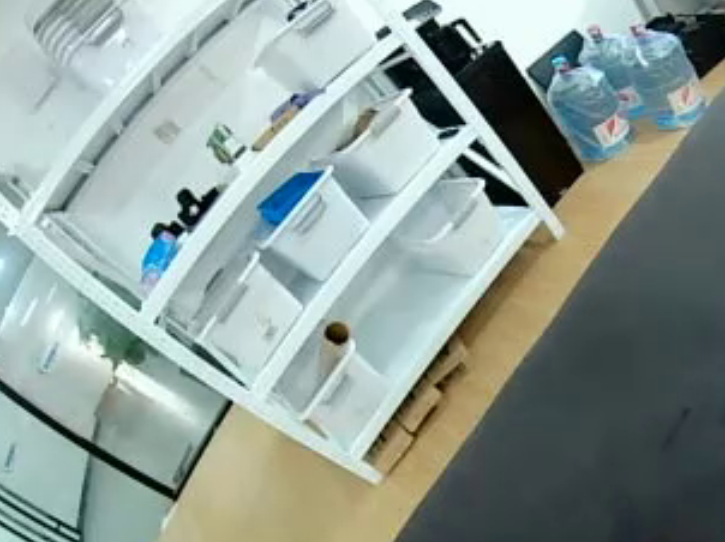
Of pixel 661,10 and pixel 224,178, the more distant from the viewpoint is pixel 661,10.
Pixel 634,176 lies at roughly 1.63 m from the camera.
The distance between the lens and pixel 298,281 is 1.53 m.
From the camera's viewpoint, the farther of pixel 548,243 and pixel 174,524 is pixel 174,524.
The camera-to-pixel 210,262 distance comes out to 1.70 m.
